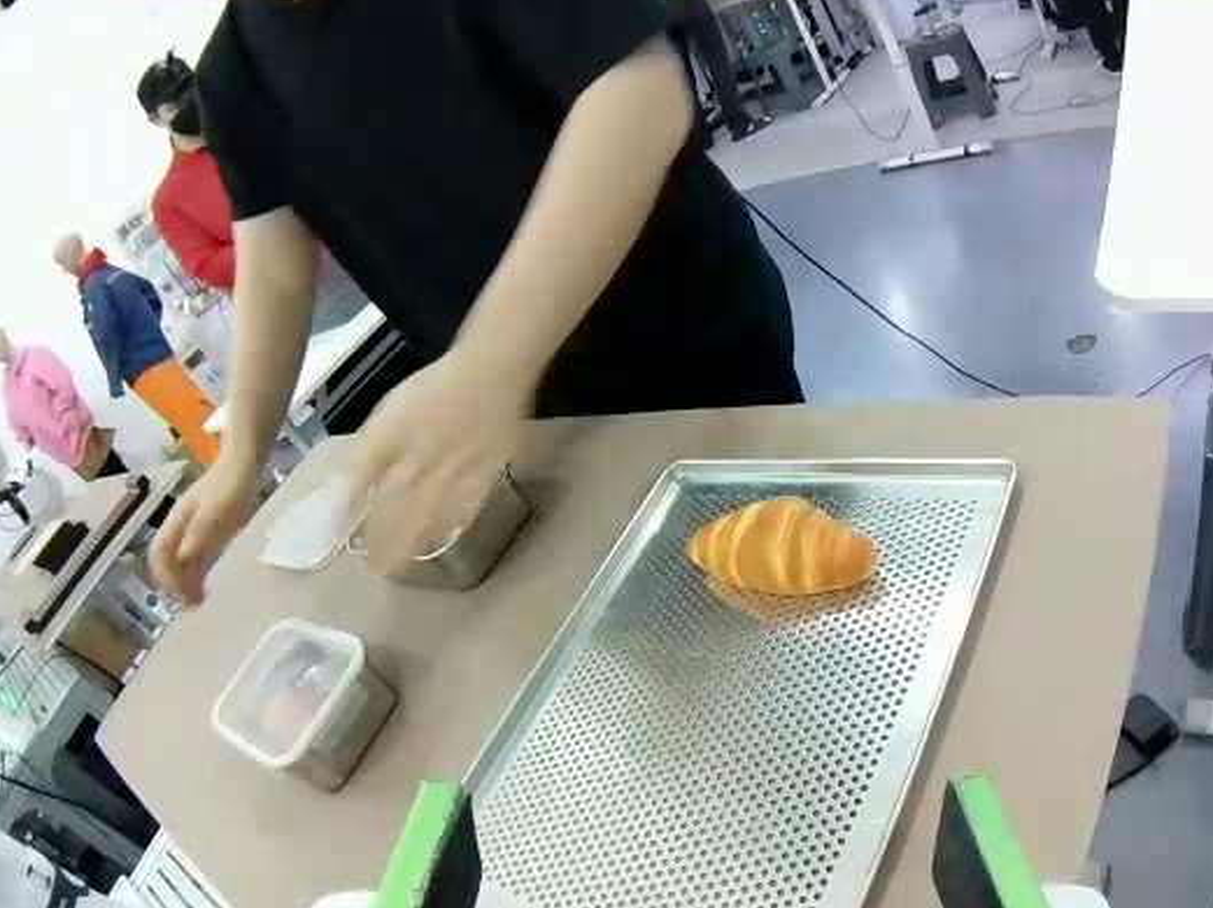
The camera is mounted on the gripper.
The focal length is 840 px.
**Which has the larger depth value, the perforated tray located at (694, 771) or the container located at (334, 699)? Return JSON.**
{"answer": "container"}

